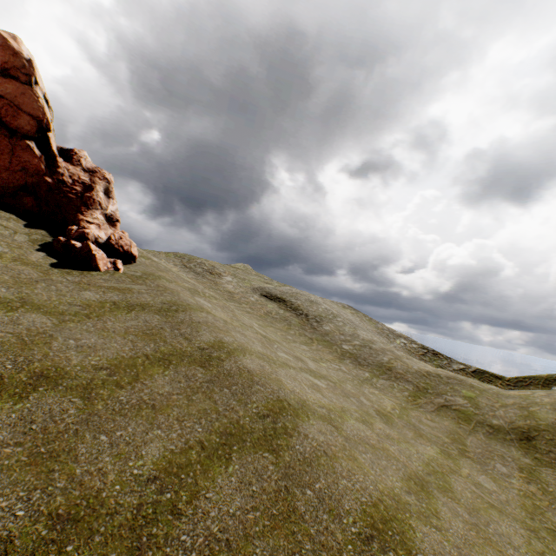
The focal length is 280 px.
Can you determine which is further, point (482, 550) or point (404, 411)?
point (404, 411)

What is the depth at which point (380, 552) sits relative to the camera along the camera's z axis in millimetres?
5180

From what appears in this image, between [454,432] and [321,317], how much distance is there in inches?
692

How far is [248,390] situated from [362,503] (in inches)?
146

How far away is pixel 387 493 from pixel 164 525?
5.24 metres

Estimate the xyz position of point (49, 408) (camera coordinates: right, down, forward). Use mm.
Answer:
(-4566, 2618, 5566)

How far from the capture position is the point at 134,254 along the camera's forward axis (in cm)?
1390

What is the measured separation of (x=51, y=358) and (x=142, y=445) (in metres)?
3.23

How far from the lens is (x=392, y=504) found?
6539 mm

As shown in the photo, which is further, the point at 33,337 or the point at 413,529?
the point at 33,337

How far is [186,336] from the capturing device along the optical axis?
31.5ft

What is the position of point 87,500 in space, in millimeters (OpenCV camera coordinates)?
(-3055, 3569, 4453)

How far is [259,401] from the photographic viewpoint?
25.3 feet

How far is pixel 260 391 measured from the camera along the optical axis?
811 cm

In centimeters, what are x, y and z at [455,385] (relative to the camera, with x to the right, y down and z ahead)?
(1367, 826, 2139)

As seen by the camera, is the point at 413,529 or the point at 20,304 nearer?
the point at 413,529

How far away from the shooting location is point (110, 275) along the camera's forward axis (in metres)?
11.8

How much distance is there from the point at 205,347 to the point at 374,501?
6204 mm

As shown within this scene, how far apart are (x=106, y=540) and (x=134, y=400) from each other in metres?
2.68

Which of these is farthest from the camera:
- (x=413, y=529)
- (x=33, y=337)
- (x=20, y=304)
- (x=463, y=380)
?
(x=463, y=380)

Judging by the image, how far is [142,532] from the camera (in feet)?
14.2

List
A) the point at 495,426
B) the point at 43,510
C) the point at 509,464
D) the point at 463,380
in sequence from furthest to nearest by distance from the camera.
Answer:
the point at 463,380, the point at 495,426, the point at 509,464, the point at 43,510

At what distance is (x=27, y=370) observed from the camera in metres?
6.11
